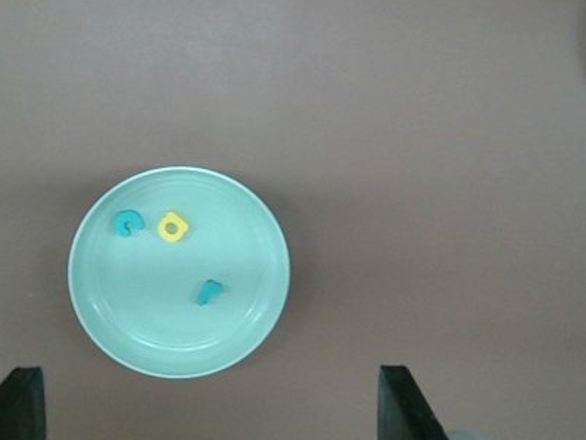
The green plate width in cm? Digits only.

19.6

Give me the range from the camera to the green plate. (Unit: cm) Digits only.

53.3

